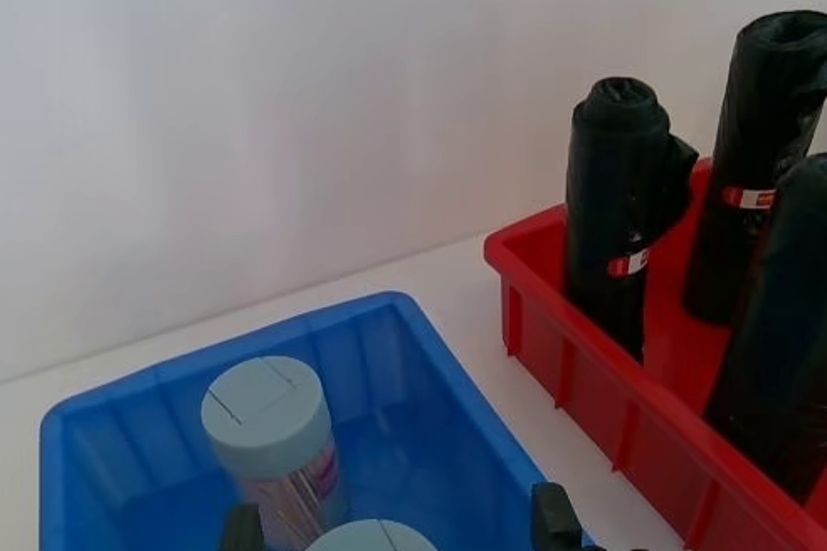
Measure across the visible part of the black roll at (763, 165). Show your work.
Real span ≈ 15.7 cm
Edges: (729, 322), (797, 12)
Span in pixels = √((797 - 729)² + (322 - 12)²) = 317 px
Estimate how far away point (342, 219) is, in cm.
43.1
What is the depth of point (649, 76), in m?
0.461
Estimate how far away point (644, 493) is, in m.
0.301
